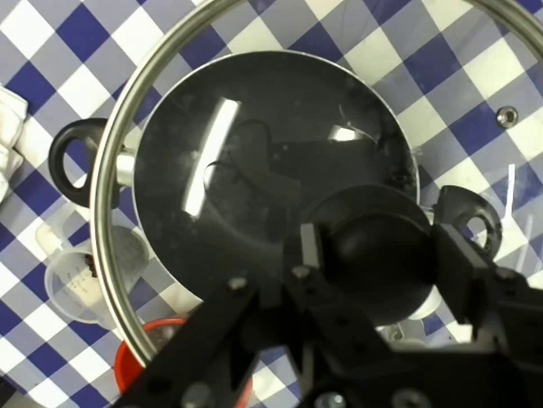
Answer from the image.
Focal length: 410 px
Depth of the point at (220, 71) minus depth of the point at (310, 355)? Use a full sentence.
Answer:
Seen from the camera, the point at (220, 71) lies further off than the point at (310, 355) by about 95 mm.
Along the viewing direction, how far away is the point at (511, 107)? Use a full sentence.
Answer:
The camera sees the point at (511, 107) at a depth of 403 mm.
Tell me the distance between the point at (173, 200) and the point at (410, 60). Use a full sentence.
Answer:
Measured point to point, the point at (173, 200) and the point at (410, 60) are 301 mm apart.
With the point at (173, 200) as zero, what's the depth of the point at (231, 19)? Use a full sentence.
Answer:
The additional distance from the camera to the point at (231, 19), beyond the point at (173, 200), is 202 mm.
